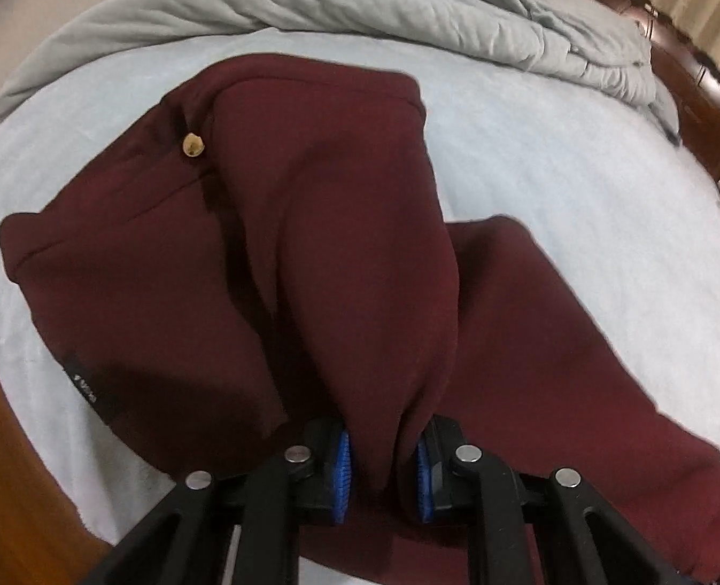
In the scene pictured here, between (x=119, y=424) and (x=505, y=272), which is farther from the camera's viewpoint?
(x=505, y=272)

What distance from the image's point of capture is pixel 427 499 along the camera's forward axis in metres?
0.062

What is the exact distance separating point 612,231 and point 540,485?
0.372 m

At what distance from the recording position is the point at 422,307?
0.334 ft

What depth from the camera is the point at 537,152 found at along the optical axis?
1.138 ft

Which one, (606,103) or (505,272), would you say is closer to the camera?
(505,272)

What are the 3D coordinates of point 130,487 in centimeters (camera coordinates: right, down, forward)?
(-11.4, 9.1, 10.9)

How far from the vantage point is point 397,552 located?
0.098m

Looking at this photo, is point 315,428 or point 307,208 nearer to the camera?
point 315,428

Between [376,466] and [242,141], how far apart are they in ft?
0.486

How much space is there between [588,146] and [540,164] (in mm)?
236

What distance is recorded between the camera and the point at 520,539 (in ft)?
0.137

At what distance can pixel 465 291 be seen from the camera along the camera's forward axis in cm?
15.1

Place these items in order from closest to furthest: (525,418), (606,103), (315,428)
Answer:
(315,428), (525,418), (606,103)

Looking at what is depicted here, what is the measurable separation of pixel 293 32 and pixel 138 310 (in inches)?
19.06

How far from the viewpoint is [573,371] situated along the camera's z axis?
0.481 ft

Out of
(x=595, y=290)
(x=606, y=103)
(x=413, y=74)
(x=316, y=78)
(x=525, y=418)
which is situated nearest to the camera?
(x=525, y=418)

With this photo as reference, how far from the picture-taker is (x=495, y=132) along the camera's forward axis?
0.341 meters

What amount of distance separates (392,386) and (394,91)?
0.565 feet

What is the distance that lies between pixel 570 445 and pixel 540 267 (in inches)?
3.86

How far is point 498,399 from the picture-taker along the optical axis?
5.35 inches

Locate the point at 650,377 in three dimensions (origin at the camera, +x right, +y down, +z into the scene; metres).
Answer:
(0.263, 0.076, 0.206)

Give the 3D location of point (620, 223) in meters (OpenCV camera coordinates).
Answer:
(0.335, -0.095, 0.324)
